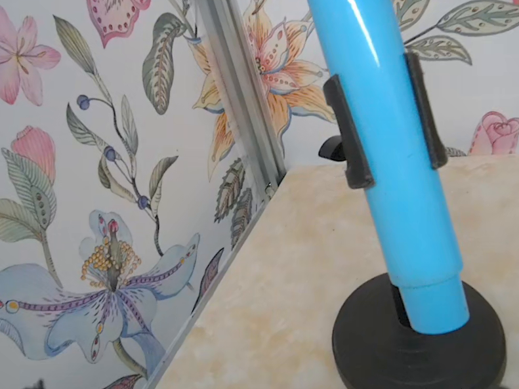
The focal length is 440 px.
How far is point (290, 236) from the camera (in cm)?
44.8
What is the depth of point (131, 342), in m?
0.404
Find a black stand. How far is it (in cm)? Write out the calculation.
Position in the image: (422, 378)
Endpoints: (332, 341), (505, 361)
Span in the image = sqrt((505 - 332)^2 + (361 - 341)^2) = 174 px
True span: about 10.4 cm
Distance from the camera = focal length * true span / span in the image = 440 * 10.4 / 174 = 26.3 cm
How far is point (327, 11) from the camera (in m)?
0.180
